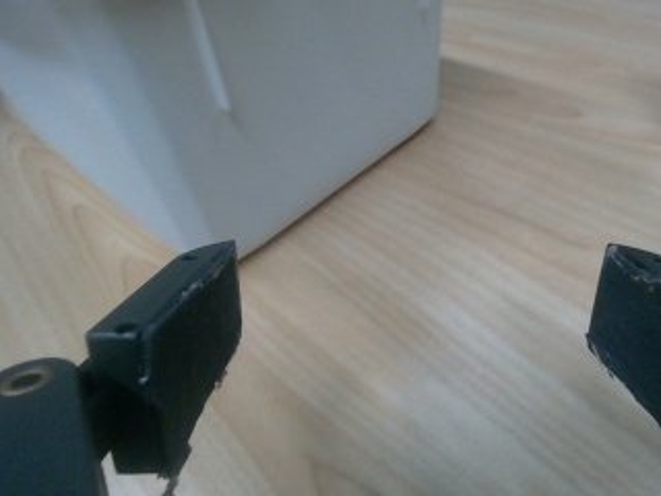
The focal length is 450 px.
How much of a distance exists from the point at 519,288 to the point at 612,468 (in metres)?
0.065

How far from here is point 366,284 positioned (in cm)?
17.4

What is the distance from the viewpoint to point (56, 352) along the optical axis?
0.175 m

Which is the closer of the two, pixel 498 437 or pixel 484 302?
pixel 498 437

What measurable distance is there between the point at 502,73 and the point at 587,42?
7.6 cm

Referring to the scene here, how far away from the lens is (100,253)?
0.694 feet

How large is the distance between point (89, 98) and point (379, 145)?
0.401 feet

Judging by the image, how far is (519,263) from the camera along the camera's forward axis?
16.9cm

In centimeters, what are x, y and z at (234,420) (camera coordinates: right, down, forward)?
(-3.0, 5.4, 14.4)

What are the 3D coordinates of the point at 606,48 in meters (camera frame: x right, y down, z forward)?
(0.187, -0.136, 0.287)

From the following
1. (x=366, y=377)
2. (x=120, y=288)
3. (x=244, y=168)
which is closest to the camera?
(x=366, y=377)

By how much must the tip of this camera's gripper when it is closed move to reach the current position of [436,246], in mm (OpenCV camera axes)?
(25, -7, 72)

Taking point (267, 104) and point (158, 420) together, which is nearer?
point (158, 420)

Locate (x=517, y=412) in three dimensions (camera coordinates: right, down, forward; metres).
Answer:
(0.056, 0.049, 0.130)

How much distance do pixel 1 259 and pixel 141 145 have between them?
0.402 feet

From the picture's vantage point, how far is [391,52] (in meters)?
0.193

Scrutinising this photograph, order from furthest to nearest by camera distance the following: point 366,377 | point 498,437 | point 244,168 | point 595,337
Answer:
point 244,168 → point 366,377 → point 498,437 → point 595,337

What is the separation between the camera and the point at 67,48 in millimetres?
131

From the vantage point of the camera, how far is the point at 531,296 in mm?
158

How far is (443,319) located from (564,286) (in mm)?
48

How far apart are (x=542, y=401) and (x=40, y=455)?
0.127m

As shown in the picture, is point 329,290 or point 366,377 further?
point 329,290

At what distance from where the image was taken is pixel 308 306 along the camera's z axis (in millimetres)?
171

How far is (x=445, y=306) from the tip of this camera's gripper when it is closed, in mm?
57

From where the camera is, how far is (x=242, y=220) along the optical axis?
0.586 feet

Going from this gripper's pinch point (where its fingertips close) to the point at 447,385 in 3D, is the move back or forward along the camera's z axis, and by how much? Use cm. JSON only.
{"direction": "forward", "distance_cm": 2.9}

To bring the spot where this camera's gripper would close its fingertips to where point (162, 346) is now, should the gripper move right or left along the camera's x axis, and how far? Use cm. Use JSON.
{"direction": "left", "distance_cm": 4.4}
